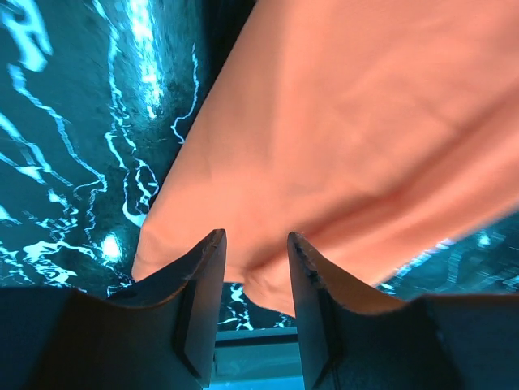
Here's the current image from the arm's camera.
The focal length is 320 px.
Query: Along the approach axis, how far is the cloth near 355,127 ahead of the jaws?
a. 9cm
b. 3cm
c. 15cm
d. 5cm
Result: d
Query: Say whether the arm needs to shift left or right to align with the cloth near 355,127.
a. right
b. left
Result: a
